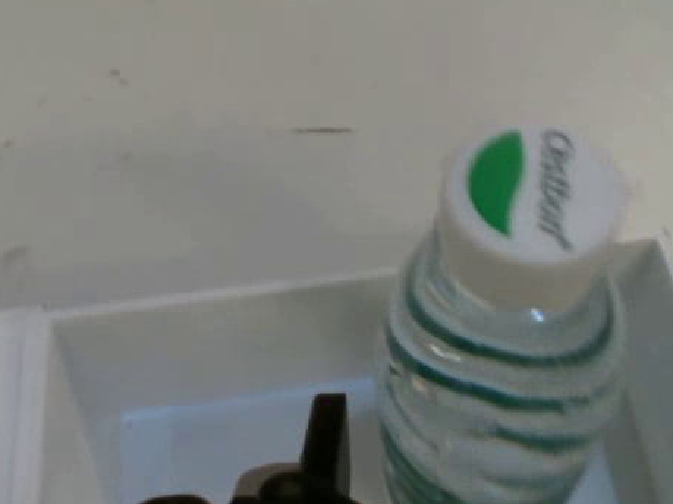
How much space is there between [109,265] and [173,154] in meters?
0.061

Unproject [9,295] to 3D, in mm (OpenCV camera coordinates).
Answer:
(-133, 18, 373)

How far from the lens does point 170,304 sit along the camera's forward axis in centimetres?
27.1

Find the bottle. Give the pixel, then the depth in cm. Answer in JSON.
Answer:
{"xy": [510, 383], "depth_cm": 18.3}

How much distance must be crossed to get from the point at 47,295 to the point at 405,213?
0.498ft

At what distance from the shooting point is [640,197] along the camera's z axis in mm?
374

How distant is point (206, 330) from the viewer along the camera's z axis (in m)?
0.286

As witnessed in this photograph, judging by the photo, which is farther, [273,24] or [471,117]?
[273,24]

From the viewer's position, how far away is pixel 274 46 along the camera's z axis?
17.10 inches

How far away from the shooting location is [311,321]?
0.290m

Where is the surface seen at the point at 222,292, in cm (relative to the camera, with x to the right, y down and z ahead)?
(-3.5, 1.2, 27.3)

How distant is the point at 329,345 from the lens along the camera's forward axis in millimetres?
307

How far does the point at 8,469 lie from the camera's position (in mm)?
254

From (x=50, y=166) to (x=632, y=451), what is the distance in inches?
10.78

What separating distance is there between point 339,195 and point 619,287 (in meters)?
0.136

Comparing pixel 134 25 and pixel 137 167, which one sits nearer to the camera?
pixel 137 167

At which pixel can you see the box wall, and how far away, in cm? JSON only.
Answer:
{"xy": [204, 317], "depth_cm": 27.9}

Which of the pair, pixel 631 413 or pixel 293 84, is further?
pixel 293 84

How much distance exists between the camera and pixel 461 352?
7.06 inches
